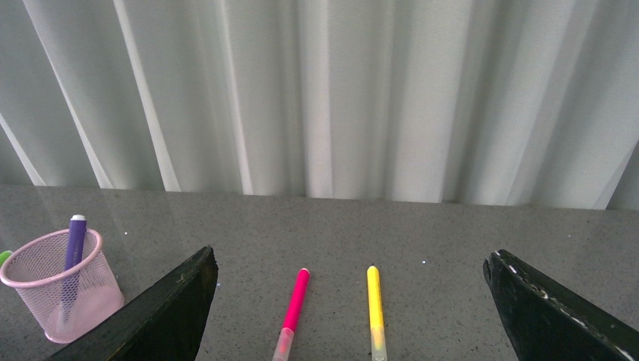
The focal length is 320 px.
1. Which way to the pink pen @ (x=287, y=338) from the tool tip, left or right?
My answer: left.
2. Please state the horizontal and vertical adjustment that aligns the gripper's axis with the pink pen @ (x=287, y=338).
It's 1.8 in to the left and 10.0 in down.
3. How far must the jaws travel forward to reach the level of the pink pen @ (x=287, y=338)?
Approx. 5.8 in.
